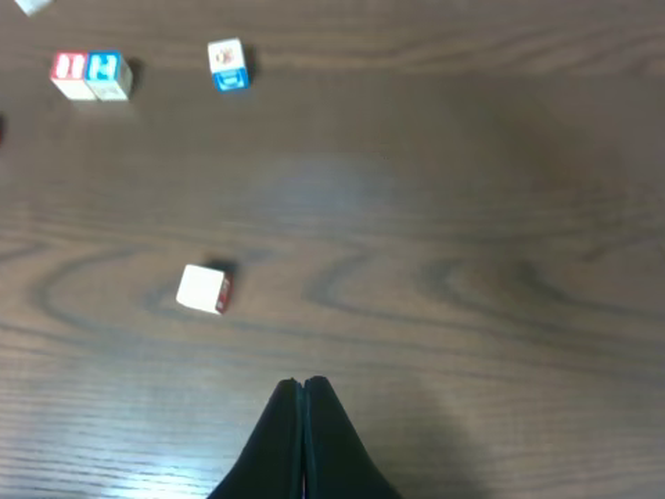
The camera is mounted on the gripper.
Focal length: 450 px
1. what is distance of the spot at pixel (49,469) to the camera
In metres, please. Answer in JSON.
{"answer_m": 0.326}
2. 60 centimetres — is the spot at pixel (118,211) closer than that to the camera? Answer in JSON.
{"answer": true}
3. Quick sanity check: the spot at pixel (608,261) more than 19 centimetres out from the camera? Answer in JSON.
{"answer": true}
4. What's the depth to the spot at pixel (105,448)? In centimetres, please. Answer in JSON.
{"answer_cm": 33.1}
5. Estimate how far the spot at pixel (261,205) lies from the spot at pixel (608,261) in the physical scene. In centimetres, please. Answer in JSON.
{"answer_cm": 28.9}
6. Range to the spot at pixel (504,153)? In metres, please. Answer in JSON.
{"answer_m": 0.405}
